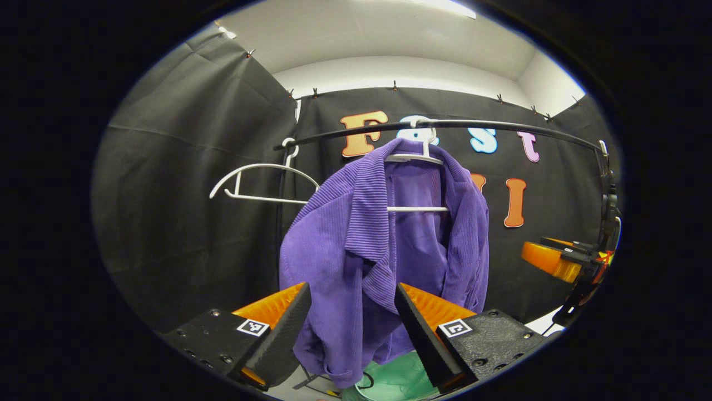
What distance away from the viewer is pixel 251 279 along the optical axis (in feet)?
1.94

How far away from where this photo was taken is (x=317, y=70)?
109.7cm

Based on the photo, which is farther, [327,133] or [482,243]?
[327,133]

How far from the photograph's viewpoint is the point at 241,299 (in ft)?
1.65

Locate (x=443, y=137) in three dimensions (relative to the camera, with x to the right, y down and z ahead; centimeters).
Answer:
(48.4, -41.0, 83.7)

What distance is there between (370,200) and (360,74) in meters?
1.42

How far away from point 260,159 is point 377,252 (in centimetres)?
76.7

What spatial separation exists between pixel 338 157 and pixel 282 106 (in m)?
0.53

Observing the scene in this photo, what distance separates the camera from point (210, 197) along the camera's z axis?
0.25m

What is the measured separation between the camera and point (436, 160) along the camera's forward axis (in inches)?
11.32

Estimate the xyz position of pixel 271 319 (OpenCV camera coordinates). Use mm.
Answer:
(-49, 77, 74)

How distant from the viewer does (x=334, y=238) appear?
0.21 metres

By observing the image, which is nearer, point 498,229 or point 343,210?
point 343,210

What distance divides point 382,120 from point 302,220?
0.95 metres

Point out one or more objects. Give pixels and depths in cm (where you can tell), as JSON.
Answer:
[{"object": "purple ribbed corduroy jacket", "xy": [356, 245], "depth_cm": 20.6}, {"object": "glossy black rail", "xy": [445, 125], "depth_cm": 27.4}, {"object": "smooth white plastic hanger", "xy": [417, 209]}]

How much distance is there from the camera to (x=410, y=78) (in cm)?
99.7

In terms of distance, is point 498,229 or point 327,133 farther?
point 498,229

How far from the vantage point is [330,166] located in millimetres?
1008
